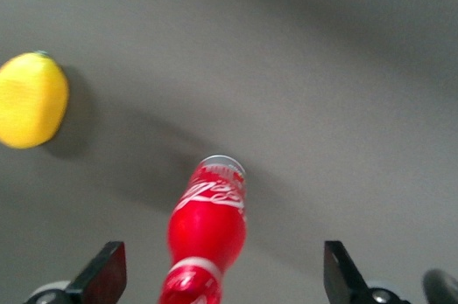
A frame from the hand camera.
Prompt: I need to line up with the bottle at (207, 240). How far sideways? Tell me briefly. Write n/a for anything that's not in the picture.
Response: Just about 0.008 metres left.

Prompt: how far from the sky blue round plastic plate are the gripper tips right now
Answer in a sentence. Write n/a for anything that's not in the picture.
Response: n/a

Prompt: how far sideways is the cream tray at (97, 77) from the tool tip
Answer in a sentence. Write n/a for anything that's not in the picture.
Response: n/a

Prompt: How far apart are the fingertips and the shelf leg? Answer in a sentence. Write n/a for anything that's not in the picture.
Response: n/a

